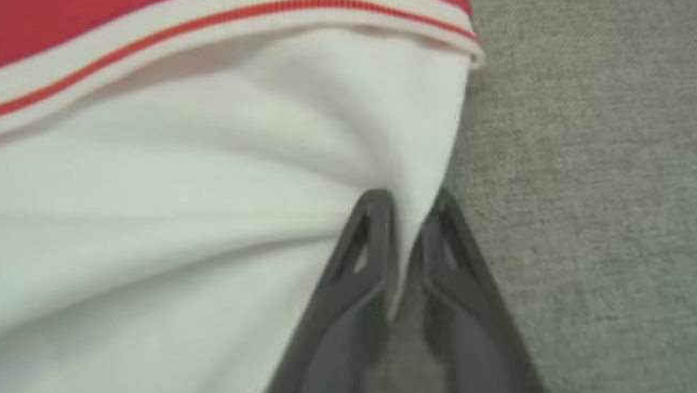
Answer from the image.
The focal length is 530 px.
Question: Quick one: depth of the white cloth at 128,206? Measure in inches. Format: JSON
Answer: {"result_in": 4.0}

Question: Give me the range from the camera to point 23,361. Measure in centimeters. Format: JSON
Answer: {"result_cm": 9.3}

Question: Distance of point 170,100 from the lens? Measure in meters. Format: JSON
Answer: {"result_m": 0.109}

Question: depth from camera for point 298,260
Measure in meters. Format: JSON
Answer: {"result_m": 0.096}

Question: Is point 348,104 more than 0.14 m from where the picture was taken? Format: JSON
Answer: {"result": false}

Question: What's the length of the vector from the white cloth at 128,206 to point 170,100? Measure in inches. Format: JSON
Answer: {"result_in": 0.9}

